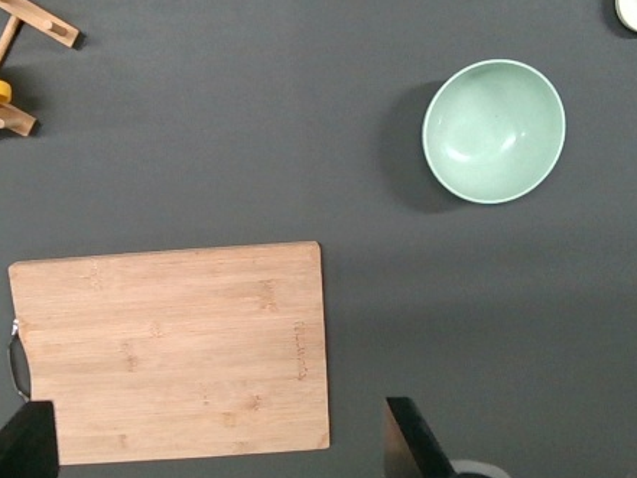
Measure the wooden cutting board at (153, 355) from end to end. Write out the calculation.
Actual size ≈ 32.4 cm
Edges: (29, 364), (323, 344)
Size in the image = √((323 − 29)² + (364 − 344)²) = 295 px
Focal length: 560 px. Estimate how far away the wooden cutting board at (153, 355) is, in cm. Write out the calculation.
Distance from the camera = focal length × actual size / size in the image = 560 × 32.4 / 295 = 61.5 cm
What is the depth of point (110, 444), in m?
0.632
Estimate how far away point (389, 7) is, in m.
0.556
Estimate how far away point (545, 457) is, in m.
0.648
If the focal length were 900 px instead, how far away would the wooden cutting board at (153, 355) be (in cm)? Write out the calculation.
Distance from the camera = focal length × actual size / size in the image = 900 × 32.4 / 295 = 98.8 cm
